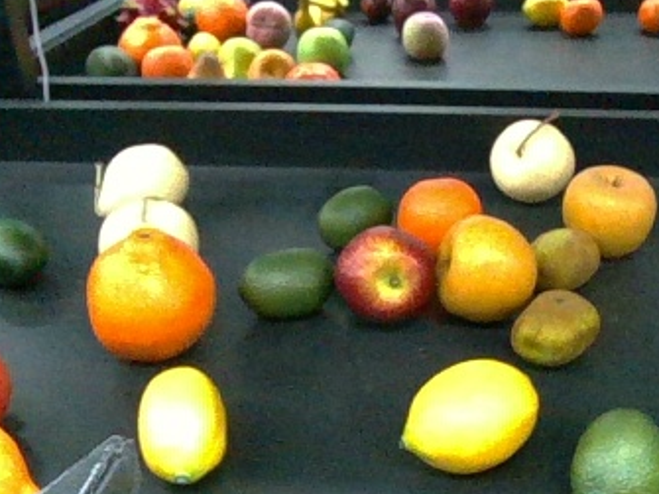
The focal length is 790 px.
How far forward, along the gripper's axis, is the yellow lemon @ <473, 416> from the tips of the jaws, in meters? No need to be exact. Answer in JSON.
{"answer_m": 0.32}

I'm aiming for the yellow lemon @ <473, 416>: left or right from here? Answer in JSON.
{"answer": "right"}

